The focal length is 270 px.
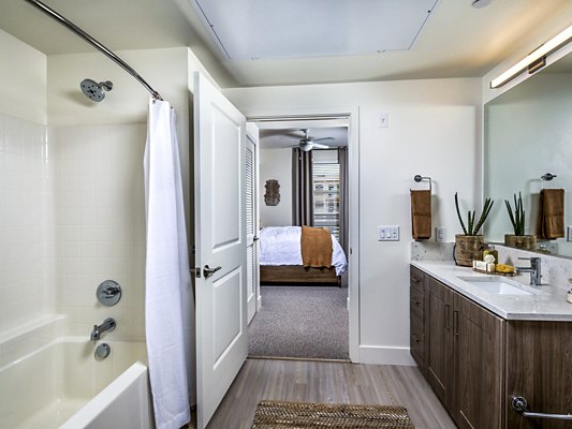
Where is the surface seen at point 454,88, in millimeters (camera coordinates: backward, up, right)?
(-2191, 1006, 1344)

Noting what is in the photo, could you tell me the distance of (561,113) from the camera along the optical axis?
156cm

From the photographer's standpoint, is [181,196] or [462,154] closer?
[181,196]

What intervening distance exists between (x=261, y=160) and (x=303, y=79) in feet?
14.5

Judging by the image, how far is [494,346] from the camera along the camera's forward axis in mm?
1165

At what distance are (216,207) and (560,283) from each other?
1.97m

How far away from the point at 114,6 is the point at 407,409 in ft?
9.11

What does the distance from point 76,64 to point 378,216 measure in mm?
2345

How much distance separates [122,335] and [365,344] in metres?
1.78

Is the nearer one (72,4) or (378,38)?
(72,4)

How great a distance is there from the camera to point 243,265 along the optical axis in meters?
2.19

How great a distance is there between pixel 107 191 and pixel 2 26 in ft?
3.20

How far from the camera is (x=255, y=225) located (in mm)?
3278

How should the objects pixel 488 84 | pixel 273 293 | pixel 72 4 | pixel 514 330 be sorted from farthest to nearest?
pixel 273 293
pixel 488 84
pixel 72 4
pixel 514 330

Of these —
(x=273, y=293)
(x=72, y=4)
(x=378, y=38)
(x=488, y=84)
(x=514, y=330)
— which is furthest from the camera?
(x=273, y=293)

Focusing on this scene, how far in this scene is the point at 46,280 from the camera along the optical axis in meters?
1.74

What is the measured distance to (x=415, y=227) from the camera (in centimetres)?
211

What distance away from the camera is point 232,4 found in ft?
4.43

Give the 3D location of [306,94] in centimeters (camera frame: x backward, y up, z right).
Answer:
(-226, 99, 17)

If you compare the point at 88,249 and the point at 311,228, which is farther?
the point at 311,228

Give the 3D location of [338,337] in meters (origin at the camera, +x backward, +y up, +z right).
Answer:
(-2.70, -1.21, 0.52)

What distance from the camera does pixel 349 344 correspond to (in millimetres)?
2359

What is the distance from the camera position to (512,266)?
1.79 meters
